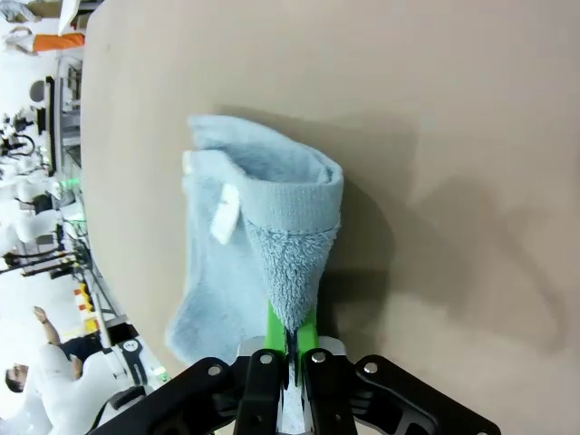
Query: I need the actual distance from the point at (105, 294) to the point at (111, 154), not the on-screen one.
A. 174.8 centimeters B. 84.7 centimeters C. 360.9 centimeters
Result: A.
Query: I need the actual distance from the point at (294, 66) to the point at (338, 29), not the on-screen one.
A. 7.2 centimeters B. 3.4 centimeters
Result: B.
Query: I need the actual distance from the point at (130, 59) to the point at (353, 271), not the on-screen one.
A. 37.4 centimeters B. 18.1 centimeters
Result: A.
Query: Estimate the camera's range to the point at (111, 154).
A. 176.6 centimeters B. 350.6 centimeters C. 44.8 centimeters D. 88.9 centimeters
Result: C.
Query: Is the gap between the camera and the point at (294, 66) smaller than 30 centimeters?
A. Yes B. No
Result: A.
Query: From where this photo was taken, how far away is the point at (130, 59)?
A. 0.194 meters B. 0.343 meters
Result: B.
